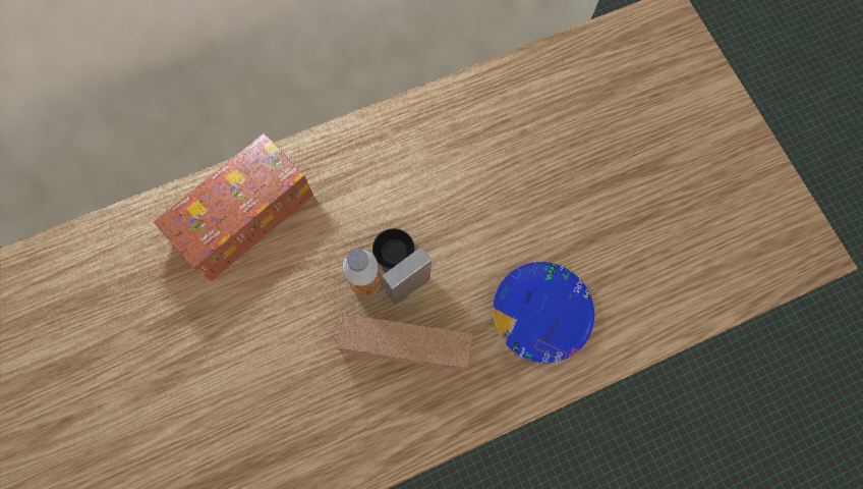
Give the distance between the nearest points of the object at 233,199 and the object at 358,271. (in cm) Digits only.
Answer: 14.4
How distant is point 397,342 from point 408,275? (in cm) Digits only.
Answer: 11.3
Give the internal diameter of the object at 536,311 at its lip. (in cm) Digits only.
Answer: 15.5
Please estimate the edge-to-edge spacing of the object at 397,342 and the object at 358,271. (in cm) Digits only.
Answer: 4.0
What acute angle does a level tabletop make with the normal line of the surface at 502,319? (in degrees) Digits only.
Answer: 69
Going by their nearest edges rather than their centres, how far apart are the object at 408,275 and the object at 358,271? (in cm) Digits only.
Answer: 1.4
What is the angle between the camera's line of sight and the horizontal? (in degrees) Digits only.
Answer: 74
